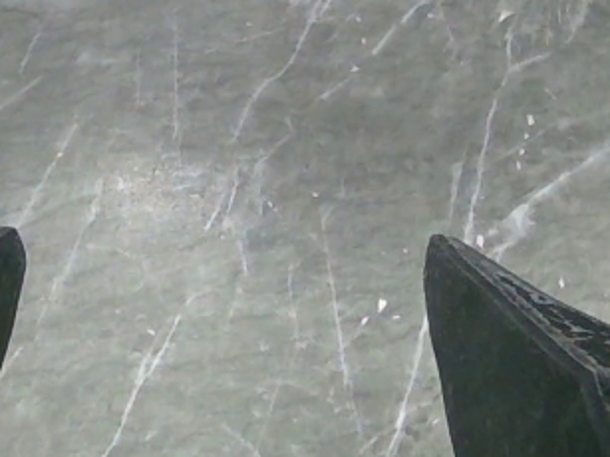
**Find the depth of the point at (571,249).
A: 679 millimeters B: 1027 millimeters C: 449 millimeters**
C

**How far away from the viewer does the point at (6,213) sit?
A: 436 millimeters B: 153 millimeters C: 308 millimeters D: 217 millimeters**
A

**Estimate the true distance between the point at (378,366) and the point at (571,249).
A: 128 millimeters B: 280 millimeters C: 611 millimeters**
A

**distance from camera to the point at (255,408)?
A: 81 millimeters B: 140 millimeters C: 417 millimeters D: 242 millimeters**
C

